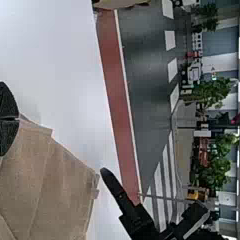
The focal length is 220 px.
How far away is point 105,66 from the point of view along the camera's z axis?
2573 millimetres

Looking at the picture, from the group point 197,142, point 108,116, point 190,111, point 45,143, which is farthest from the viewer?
point 197,142

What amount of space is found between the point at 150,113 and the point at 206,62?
11.021 m

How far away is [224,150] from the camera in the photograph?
12152 mm

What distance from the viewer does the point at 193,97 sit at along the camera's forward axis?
27.827 feet

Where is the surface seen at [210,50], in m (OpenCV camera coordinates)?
(5.356, -4.176, 13.727)

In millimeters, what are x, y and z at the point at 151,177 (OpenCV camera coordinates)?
(617, 1159, 4487)

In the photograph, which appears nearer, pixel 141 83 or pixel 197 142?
pixel 141 83

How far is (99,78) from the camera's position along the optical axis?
0.628m

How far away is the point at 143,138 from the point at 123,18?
203.0 cm

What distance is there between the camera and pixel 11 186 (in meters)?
0.326

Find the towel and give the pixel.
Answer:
(44, 175)

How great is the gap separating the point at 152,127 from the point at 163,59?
2224mm

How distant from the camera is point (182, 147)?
8.444m

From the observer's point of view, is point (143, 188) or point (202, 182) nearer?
point (143, 188)

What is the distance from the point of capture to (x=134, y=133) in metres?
3.536

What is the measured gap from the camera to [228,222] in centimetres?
1269.6

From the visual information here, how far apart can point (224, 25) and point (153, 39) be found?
10275 millimetres
